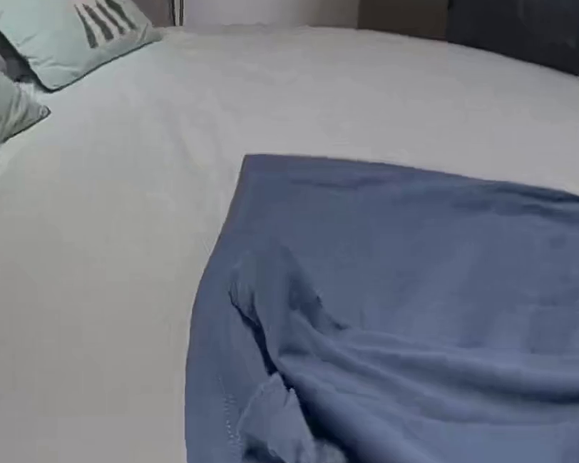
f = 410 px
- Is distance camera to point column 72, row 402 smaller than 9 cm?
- Nope.
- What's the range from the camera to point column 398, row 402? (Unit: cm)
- Roughly 16.8 cm.
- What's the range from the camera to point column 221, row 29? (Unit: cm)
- Roughly 102.7 cm.
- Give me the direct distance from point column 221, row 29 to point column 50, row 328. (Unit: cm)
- Roughly 102.0 cm.
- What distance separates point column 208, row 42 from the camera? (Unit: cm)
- Roughly 86.5 cm.
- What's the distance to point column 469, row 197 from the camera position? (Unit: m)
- Roughly 0.318 m.
